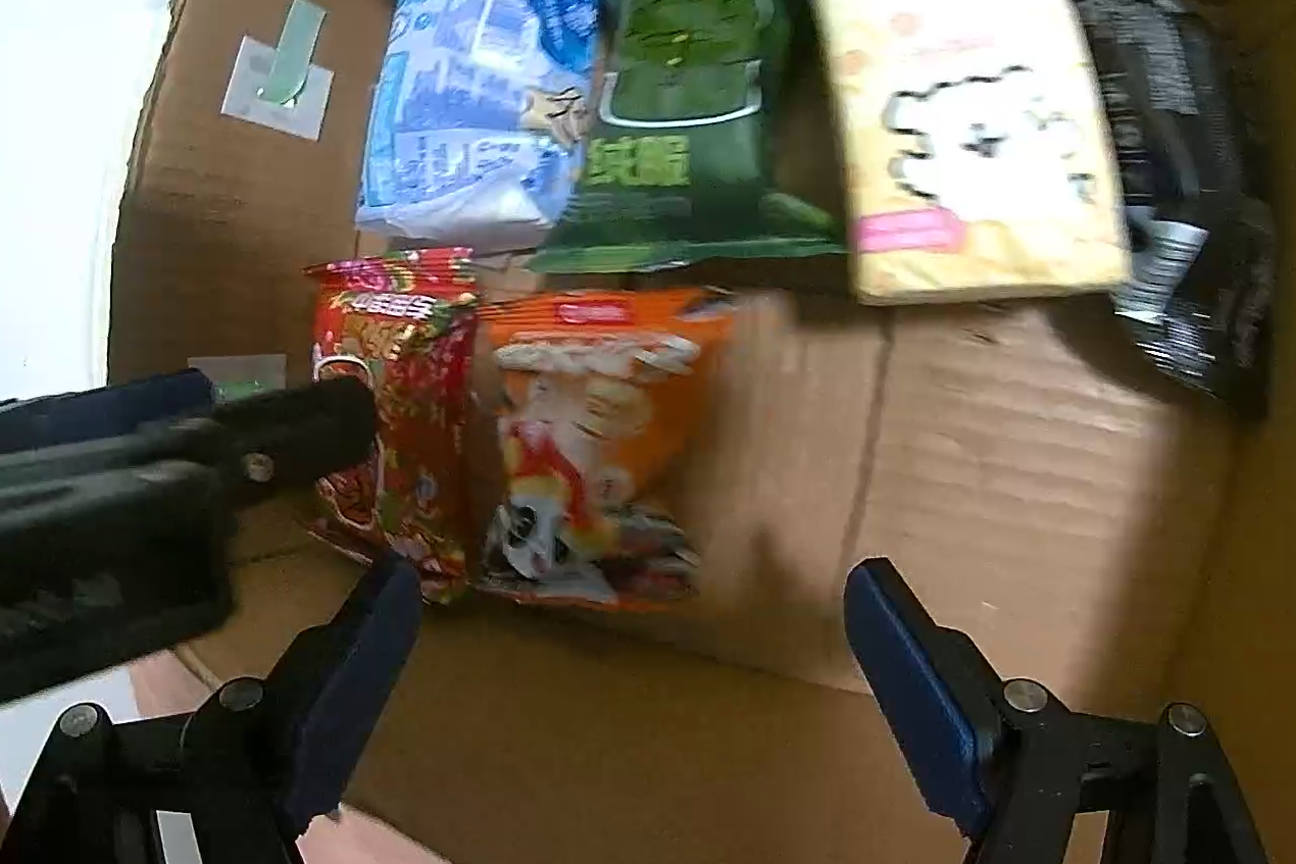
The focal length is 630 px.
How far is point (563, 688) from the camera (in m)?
0.162
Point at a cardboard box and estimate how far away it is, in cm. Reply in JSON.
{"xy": [586, 815], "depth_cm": 11.0}
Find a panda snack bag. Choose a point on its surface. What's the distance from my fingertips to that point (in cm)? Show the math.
Where the fingertips would meet: at (636, 566), depth ≈ 12.9 cm
Panda snack bag: at (603, 372), depth ≈ 15.8 cm
Forward = object depth - fingertip depth = 15.8 - 12.9 = 2.9 cm
Right of the fingertips ≈ -0.8 cm
Down from the fingertips ≈ -4.2 cm
Distance = √(forward² + right² + down²) = √(2.9² + (-0.8)² + (-4.2)²) = 5.2 cm
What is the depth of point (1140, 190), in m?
0.104
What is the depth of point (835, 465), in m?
0.169
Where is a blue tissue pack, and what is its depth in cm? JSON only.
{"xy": [479, 124], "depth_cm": 17.0}
